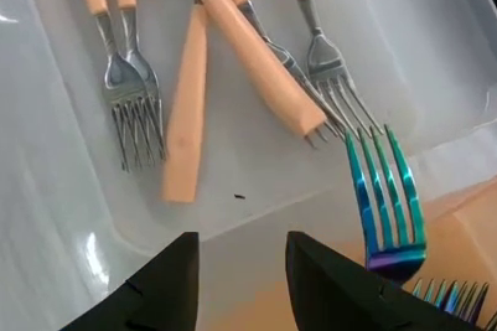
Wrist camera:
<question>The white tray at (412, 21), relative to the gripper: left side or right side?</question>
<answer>right</answer>
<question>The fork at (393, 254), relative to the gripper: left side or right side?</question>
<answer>right</answer>
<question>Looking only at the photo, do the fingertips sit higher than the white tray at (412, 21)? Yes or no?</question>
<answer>no</answer>
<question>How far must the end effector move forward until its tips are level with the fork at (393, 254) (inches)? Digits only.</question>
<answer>1.7</answer>
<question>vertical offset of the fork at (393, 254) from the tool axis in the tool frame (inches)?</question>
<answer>1.0 down</answer>
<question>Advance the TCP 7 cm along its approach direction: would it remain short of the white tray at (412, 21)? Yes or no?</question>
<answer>yes</answer>
